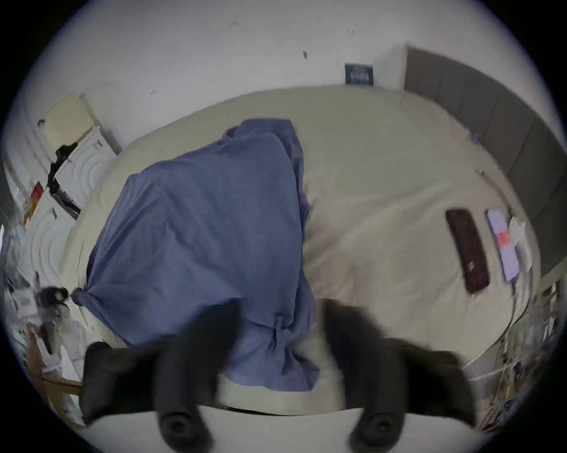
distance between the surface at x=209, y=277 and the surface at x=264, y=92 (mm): 933
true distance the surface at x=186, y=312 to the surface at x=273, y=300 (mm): 131
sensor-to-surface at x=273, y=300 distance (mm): 189
